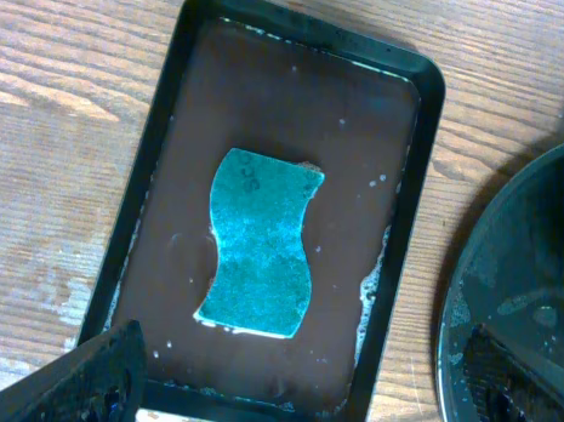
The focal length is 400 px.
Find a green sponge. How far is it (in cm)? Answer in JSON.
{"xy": [261, 241], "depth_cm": 28.2}
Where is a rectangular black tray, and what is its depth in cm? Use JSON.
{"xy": [164, 144], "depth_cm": 27.4}
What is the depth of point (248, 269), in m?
0.279
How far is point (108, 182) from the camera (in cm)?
27.4
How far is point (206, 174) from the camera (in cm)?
27.8
